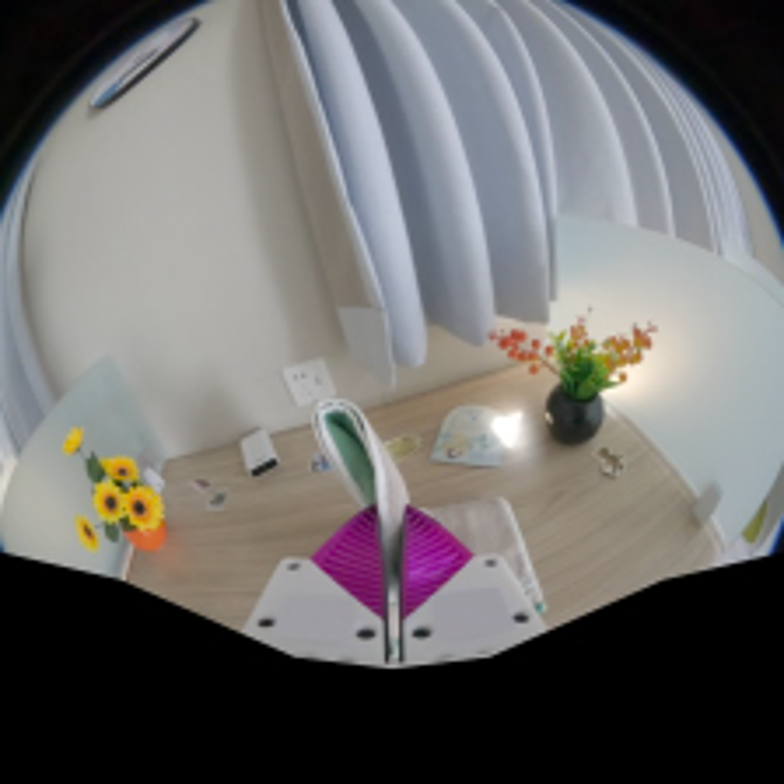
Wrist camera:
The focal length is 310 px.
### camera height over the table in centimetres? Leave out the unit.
36.2

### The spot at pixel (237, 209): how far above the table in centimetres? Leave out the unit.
45.3

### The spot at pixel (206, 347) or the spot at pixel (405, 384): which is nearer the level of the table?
spot at pixel (405, 384)

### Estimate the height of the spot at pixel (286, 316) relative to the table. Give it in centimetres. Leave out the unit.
23.5

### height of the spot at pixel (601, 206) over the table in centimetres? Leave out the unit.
35.8

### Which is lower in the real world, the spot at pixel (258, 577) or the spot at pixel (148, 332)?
spot at pixel (258, 577)

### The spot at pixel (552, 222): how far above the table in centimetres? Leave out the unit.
32.2

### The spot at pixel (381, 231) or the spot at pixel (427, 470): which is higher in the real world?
spot at pixel (381, 231)

